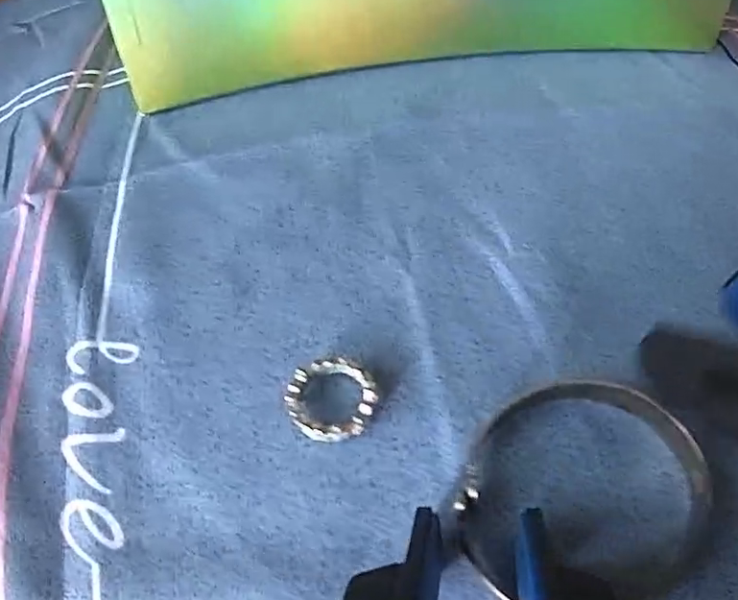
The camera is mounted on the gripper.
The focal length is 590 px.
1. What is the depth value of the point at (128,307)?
About 17.3 cm.
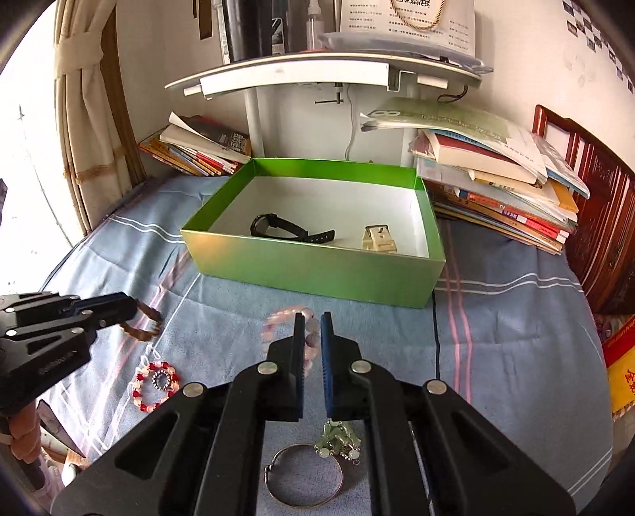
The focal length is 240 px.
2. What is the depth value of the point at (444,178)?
About 29.9 cm.
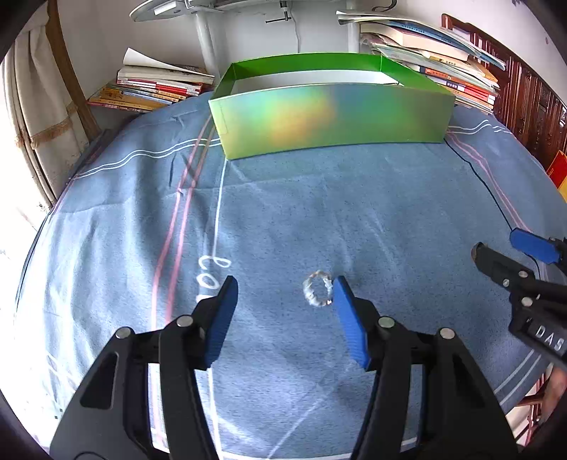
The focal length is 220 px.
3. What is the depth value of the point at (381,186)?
About 18.0 cm.
